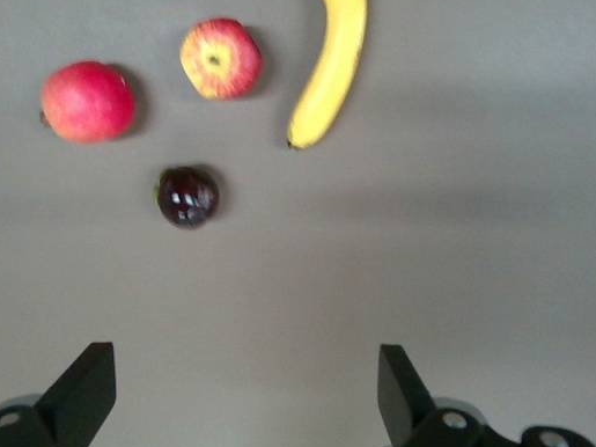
If the gripper sweeps from the far left of the camera view to the far right, does it pass the plain pinkish-red fruit at (87, 101) after or before passing its current position? Format: JSON
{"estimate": "before"}
Which side of the gripper, from the camera's view, would a correct description put the yellow banana on, left or right? Format: JSON
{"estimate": "right"}
To place a cup beside the plain pinkish-red fruit at (87, 101) on the side away from the streaked red apple, should it go left or right of the plain pinkish-red fruit at (87, 101) in the image? Format: JSON
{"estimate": "left"}
Suppose a hand passes sideways just in front of the lens, blocking the yellow banana earlier than the dark plum. From which side, left or right, did it enter? Format: JSON
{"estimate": "right"}
